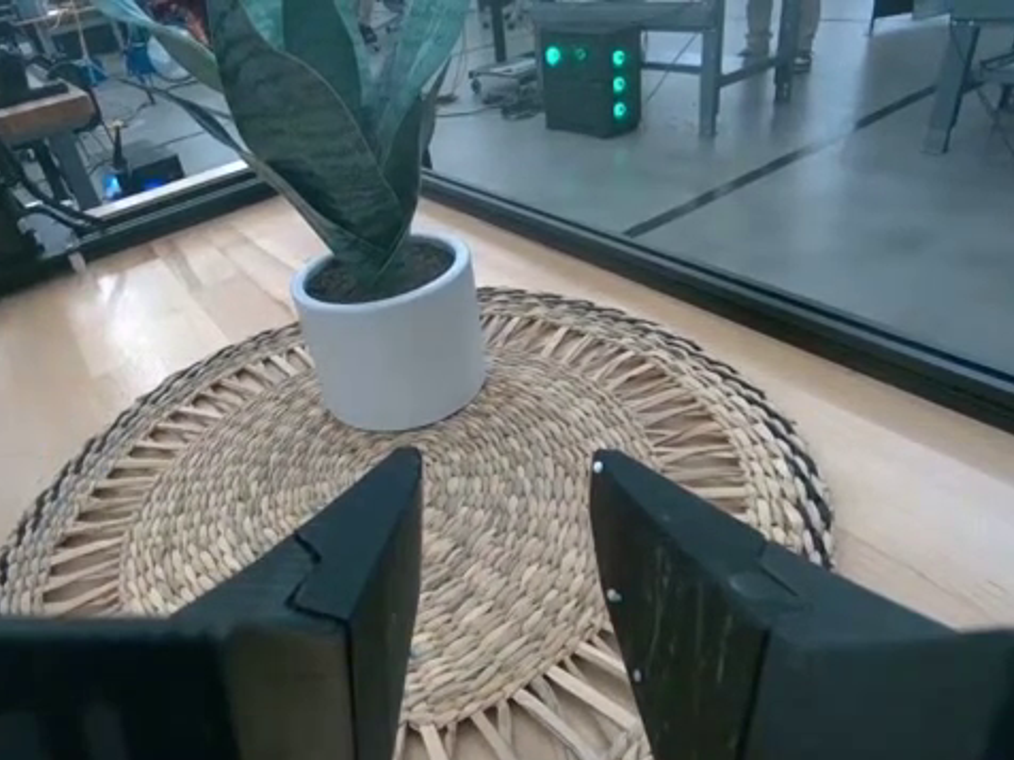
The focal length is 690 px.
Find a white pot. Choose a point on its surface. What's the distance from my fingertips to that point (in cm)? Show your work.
Where the fingertips would meet: pixel (508, 495), depth ~ 10.9 cm
White pot: pixel (397, 348), depth ~ 34.0 cm
Ahead = object depth - fingertip depth = 34.0 - 10.9 = 23.1 cm
Right of the fingertips ~ -3.2 cm
Down from the fingertips ~ -3.4 cm
Distance = sqrt(ahead**2 + right**2 + down**2) = sqrt(23.1**2 + (-3.2)**2 + (-3.4)**2) = 23.6 cm
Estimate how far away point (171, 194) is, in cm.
76.6
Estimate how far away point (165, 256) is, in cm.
66.2
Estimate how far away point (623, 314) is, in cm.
42.3
